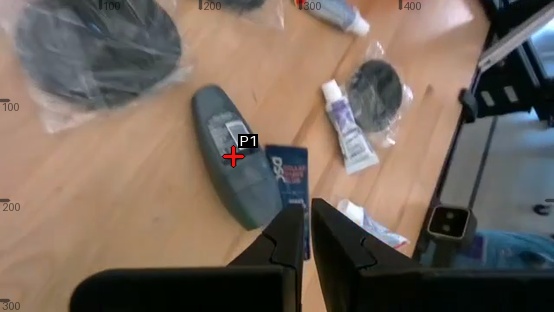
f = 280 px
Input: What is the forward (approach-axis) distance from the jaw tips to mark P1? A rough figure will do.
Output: 4 inches.
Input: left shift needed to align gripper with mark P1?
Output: Yes.
